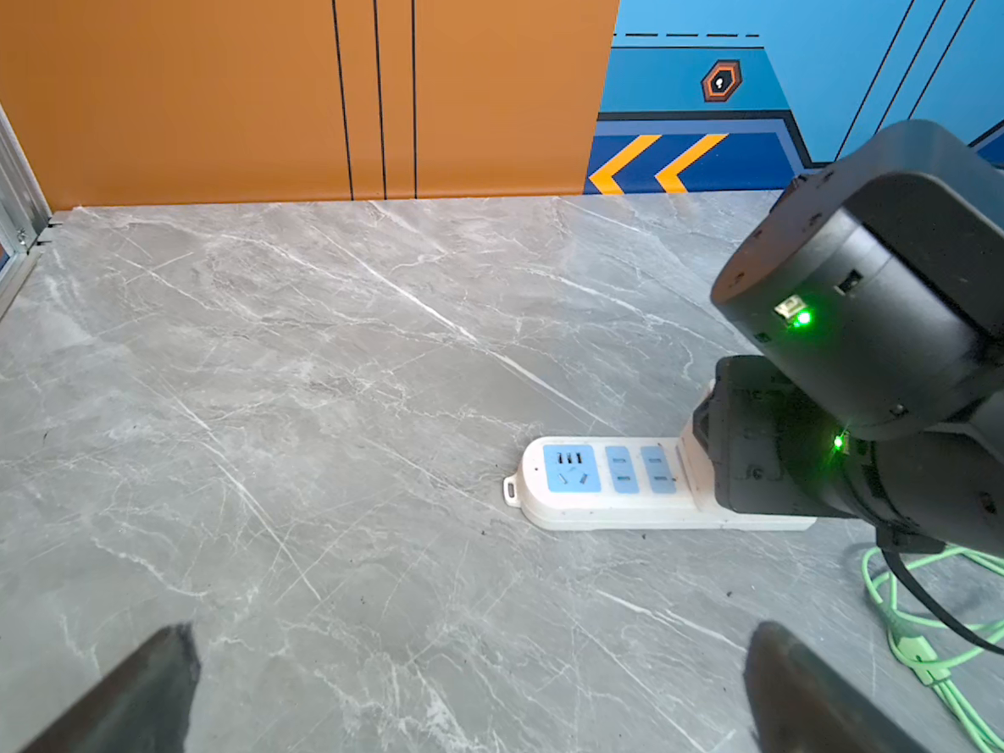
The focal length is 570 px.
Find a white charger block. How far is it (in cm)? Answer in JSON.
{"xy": [583, 481], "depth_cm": 35.7}
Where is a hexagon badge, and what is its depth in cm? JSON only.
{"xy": [723, 79], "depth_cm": 62.4}
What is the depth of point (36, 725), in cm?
28.0
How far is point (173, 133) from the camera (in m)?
0.574
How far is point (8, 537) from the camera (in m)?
0.344
